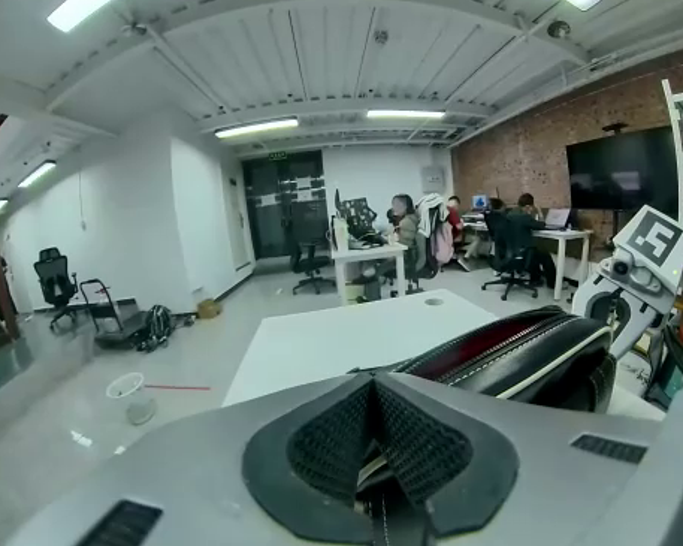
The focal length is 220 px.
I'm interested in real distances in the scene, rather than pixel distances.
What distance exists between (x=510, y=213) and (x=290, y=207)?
402.7 centimetres

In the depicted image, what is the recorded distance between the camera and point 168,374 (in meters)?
1.631

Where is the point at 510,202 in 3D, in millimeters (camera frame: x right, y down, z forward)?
(2782, -1168, 3034)

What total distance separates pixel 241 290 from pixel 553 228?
185.51 inches

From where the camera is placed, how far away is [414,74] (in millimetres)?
2214

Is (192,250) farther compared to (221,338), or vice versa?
(192,250)

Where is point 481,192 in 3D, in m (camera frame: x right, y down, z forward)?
(2.698, -1.572, 3.712)

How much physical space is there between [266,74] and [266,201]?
274.3 cm

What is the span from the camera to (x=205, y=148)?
122.40 inches

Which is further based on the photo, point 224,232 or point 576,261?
point 224,232

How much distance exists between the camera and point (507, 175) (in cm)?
296.9

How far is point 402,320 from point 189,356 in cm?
219.5

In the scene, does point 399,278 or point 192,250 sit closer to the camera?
point 399,278

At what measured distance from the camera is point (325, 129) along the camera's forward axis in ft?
11.963

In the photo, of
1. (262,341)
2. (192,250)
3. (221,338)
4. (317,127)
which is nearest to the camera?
(262,341)

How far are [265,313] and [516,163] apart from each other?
4.316m

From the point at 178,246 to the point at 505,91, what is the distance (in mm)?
5110

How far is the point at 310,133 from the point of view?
3732mm

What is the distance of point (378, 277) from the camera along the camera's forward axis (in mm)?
2234

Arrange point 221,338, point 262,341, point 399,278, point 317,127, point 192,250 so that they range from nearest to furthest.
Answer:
point 262,341 → point 399,278 → point 221,338 → point 192,250 → point 317,127

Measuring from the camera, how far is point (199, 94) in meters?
2.213

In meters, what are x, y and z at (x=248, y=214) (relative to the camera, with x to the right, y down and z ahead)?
(-2.025, -1.247, 4.692)

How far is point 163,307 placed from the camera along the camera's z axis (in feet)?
7.474
